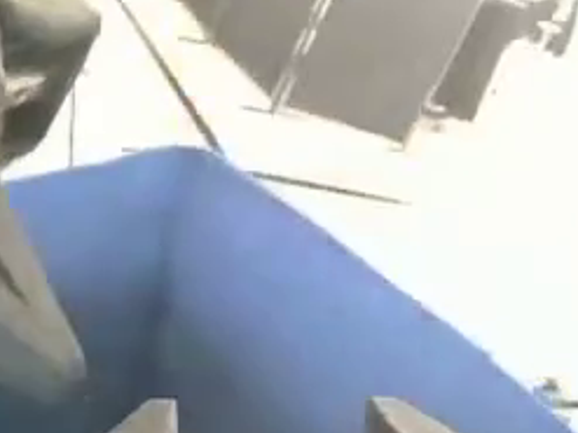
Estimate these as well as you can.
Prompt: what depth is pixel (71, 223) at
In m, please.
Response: 0.38 meters

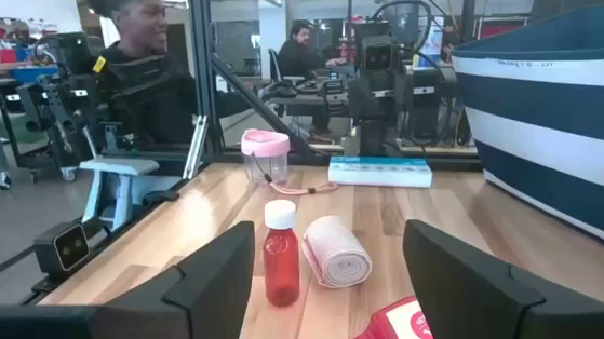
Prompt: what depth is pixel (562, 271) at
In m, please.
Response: 0.41 meters

